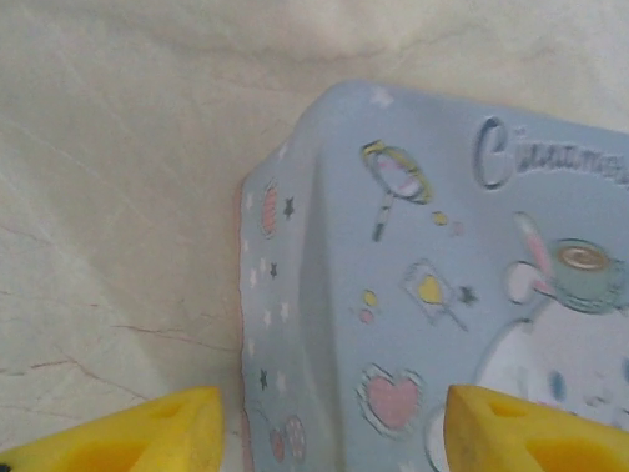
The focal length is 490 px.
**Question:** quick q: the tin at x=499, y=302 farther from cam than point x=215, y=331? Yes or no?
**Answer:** No.

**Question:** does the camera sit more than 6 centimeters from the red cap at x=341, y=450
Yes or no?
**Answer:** The camera can't see the red cap from here.

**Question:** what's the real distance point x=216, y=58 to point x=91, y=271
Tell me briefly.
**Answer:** 9.3 centimeters

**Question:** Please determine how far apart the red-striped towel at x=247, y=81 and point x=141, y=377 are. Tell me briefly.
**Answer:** I can't tell, because I don't see any red-striped towel.

